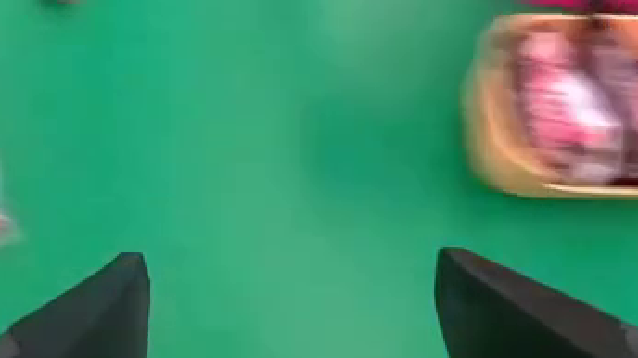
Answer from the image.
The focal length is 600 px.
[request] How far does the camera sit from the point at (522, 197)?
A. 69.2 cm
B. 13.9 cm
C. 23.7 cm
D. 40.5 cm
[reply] D
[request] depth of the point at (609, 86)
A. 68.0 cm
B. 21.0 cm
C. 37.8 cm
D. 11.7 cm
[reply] C
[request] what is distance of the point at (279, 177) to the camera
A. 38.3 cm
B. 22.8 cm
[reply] A
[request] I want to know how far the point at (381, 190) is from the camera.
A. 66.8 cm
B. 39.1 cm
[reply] B
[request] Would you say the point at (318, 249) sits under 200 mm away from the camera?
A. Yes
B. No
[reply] B
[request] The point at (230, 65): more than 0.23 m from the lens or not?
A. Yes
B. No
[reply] A
